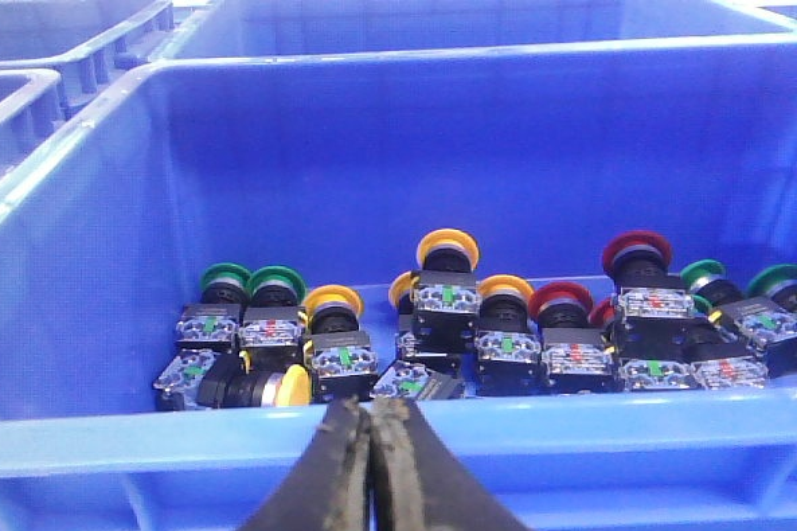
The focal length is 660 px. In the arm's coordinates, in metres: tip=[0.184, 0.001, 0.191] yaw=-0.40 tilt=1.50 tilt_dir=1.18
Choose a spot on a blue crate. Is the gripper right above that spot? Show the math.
Blue crate: at (317, 164)
Spot straight below the gripper: (365, 496)
Gap right in the image ≈ -0.029 m
Gap up in the image ≈ 0.319 m
Image right, in the arm's axes = (cos(yaw), sin(yaw)) = (cos(-0.40), sin(-0.40)) = (0.921, -0.389)
Image up, in the arm's axes = (-sin(yaw), cos(yaw)) = (0.389, 0.921)
Move = gap right × image right + gap up × image up = -0.029 × (0.921, -0.389) + 0.319 × (0.389, 0.921) = (0.097, 0.305) m
Target = tip + move = (0.184, 0.001) + (0.097, 0.305) = (0.281, 0.306) m
Length of the move = √(0.097² + 0.305²) = 0.320 m
Lined up (within 0.02 m)? 0.320 ≥ 0.02, so no
